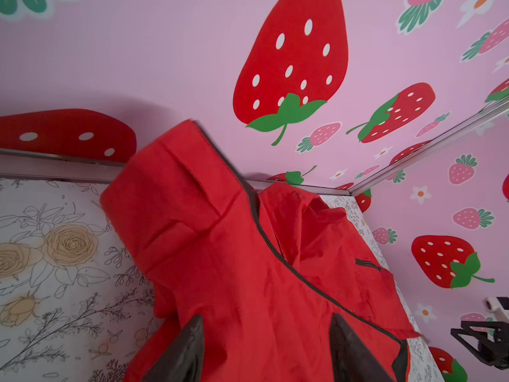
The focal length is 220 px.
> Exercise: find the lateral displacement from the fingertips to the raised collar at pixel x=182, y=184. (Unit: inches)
Left by 3 inches
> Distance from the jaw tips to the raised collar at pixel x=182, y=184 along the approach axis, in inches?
About 4 inches
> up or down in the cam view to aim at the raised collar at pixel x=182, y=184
Up
